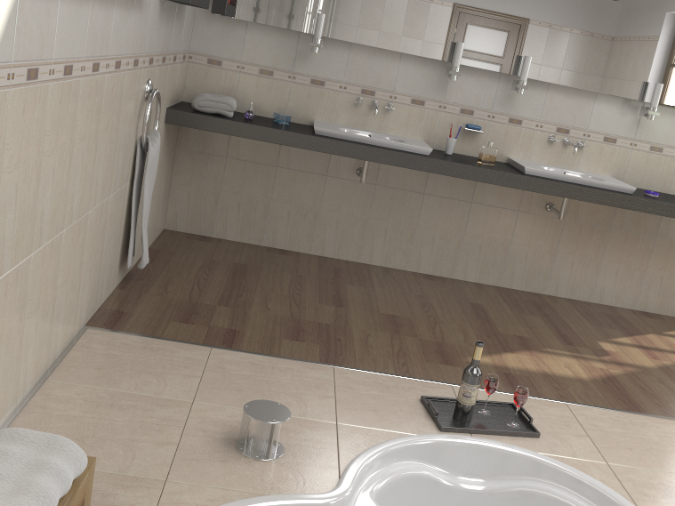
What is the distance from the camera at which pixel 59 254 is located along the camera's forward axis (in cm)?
264

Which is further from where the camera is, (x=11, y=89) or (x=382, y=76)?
(x=382, y=76)

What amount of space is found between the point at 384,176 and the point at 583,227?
1301 mm

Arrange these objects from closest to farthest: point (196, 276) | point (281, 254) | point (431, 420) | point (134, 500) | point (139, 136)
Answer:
point (134, 500), point (431, 420), point (139, 136), point (196, 276), point (281, 254)

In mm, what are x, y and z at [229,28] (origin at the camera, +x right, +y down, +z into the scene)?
(-622, -1293, 4528)

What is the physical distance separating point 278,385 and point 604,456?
48.6 inches

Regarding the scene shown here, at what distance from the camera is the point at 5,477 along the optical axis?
1.77m

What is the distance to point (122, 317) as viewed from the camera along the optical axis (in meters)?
3.36

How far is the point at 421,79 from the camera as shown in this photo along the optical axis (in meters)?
4.63

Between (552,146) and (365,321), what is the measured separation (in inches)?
69.7

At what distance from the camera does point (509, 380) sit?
346 cm

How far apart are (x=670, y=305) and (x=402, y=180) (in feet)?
6.38

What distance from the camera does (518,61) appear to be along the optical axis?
4536mm

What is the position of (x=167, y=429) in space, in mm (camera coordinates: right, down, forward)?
(-534, 555, 2530)

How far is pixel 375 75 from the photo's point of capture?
462cm

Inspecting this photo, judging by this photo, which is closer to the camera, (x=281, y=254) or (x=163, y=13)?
(x=163, y=13)

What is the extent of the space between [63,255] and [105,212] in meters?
0.52

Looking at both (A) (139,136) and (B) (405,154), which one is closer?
(A) (139,136)

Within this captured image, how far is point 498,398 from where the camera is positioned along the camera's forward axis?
10.6ft

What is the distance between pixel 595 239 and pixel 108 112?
126 inches

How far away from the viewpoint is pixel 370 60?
459 cm

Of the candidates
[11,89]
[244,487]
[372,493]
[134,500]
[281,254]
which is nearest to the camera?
[11,89]

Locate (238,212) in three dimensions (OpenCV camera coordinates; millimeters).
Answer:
(-597, -249, 4809)
